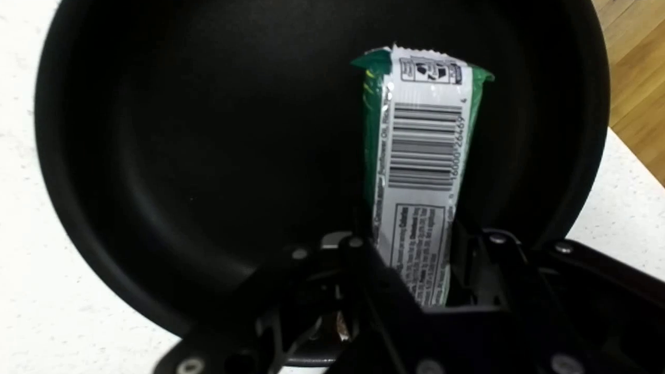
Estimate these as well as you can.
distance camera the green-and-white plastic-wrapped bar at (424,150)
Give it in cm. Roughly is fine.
It's roughly 14cm from the lens.
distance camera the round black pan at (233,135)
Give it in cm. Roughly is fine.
It's roughly 24cm from the lens.
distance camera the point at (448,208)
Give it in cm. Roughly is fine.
It's roughly 15cm from the lens.
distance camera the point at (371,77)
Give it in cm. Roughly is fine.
It's roughly 14cm from the lens.
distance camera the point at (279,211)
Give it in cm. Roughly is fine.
It's roughly 27cm from the lens.
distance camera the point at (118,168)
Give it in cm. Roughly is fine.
It's roughly 22cm from the lens.
